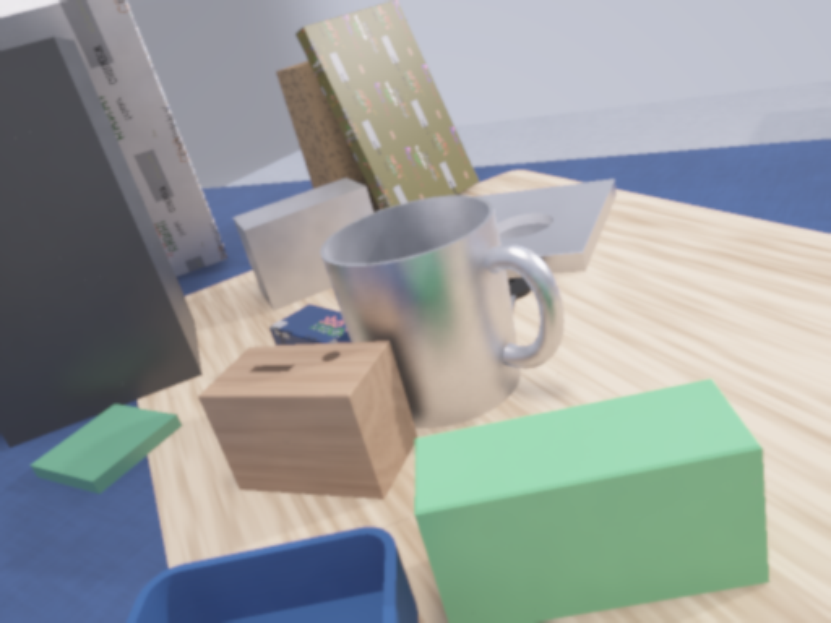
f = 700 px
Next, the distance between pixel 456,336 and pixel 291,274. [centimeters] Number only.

21.2

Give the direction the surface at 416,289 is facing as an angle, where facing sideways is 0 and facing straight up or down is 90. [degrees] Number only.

1

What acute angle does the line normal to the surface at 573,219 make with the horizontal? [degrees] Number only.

90

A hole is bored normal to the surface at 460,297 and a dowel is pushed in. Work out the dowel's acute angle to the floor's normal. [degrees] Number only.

89

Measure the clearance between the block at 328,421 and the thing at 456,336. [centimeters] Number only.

0.4

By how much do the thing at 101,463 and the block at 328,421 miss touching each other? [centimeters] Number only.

6.6

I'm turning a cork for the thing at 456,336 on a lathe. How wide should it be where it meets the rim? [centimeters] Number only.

7.2

